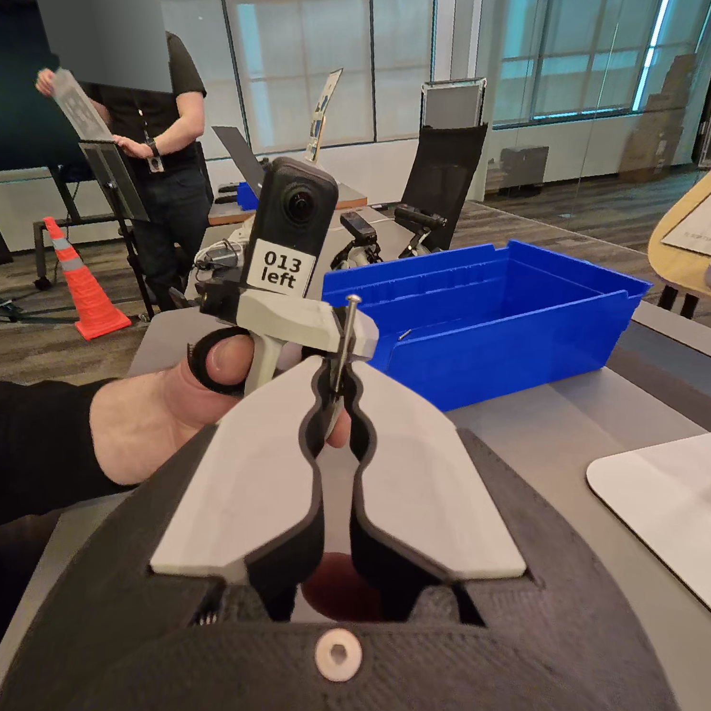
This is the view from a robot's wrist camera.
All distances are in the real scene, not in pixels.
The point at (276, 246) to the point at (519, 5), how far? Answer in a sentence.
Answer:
The point at (276, 246) and the point at (519, 5) sit about 5.92 meters from each other.
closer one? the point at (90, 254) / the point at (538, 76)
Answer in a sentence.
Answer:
Of the point at (90, 254) and the point at (538, 76), the lower depth value goes to the point at (90, 254).
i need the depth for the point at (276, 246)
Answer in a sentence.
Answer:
The point at (276, 246) lies at roughly 0.25 meters from the camera.
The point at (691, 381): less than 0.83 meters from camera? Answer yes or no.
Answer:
yes
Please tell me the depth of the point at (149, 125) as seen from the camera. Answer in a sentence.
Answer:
In this image, the depth of the point at (149, 125) is roughly 1.69 meters.
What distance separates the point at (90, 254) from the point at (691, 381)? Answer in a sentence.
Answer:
Measured in 3D, the distance from the point at (90, 254) to the point at (691, 381) is 5.02 meters.
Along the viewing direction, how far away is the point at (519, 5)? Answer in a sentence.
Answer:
The depth of the point at (519, 5) is 4.56 meters.
